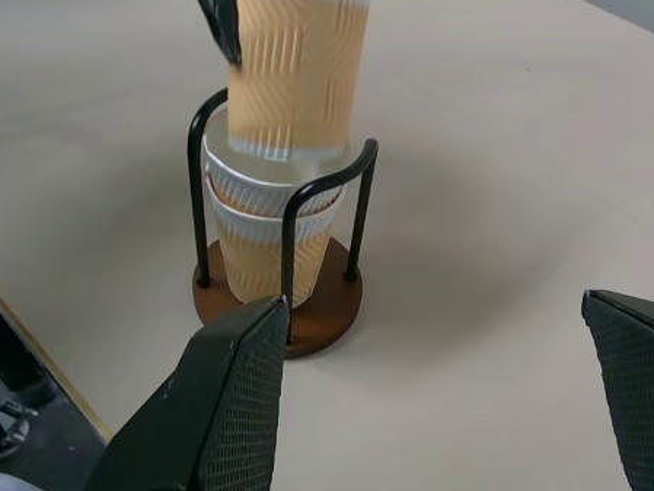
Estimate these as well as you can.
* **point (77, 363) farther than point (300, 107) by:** 6.9 cm
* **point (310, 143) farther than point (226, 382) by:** 18.7 cm
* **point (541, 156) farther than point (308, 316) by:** 13.9 cm
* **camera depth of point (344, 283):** 35.7 cm
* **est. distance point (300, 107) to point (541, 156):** 30.2 cm
